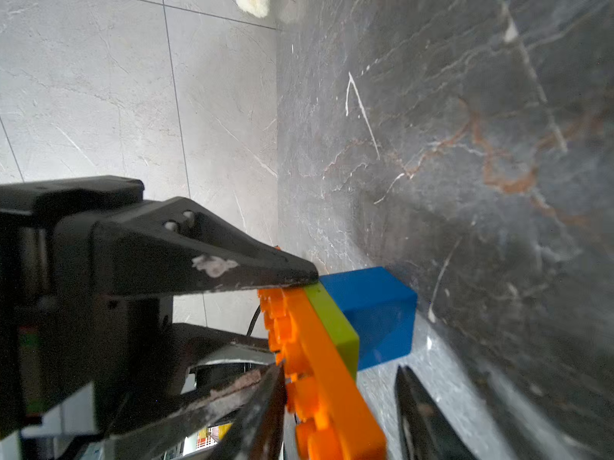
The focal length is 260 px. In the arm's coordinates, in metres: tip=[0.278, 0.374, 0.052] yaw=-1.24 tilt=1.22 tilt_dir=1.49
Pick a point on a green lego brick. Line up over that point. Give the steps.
Green lego brick: at (343, 336)
Spot straight below the gripper: (349, 377)
Gap right in the picture ≈ 0.000 m
Gap up in the picture ≈ 0.015 m
Picture right, in the arm's axes = (cos(yaw), sin(yaw)) = (cos(-1.24), sin(-1.24)) = (0.325, -0.946)
Picture up, in the arm's axes = (-sin(yaw), cos(yaw)) = (0.946, 0.325)
Move = gap right × picture right + gap up × picture up = 0.000 × (0.325, -0.946) + 0.015 × (0.946, 0.325) = (0.014, 0.005) m
New position = tip + move = (0.278, 0.374) + (0.014, 0.005) = (0.292, 0.379) m
Length of the move = √(0.014² + 0.005²) = 0.015 m
Lined up already (within 0.02 m)? 0.015 < 0.02, so yes
